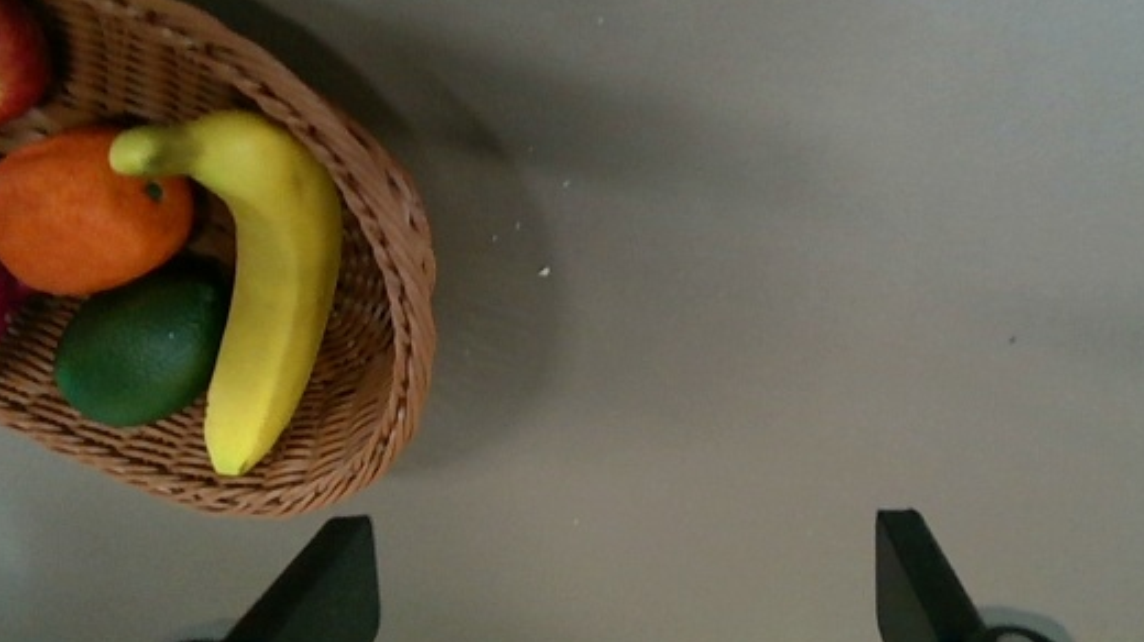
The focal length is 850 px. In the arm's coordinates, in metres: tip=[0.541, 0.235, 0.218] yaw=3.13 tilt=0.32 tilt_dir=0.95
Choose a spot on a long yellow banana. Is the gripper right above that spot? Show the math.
Long yellow banana: at (278, 194)
Where the gripper would land: (747, 171)
Offset right in the picture ≈ -0.174 m
Offset up in the picture ≈ 0.005 m, ignoring height (the point only appears below the landing spot because of the viewpoint)
Picture right, in the arm's axes = (cos(yaw), sin(yaw)) = (cos(3.13), sin(3.13)) = (-1.000, 0.012)
Picture up, in the arm's axes = (-sin(yaw), cos(yaw)) = (-0.012, -1.000)
Move = offset right × picture right + offset up × picture up = -0.174 × (-1.000, 0.012) + 0.005 × (-0.012, -1.000) = (0.174, -0.007) m
Target = tip + move = (0.541, 0.235) + (0.174, -0.007) = (0.715, 0.228) m
Length of the move = √(0.174² + (-0.007)²) = 0.174 m
Lined up (within 0.02 m)? 0.174 ≥ 0.02, so no
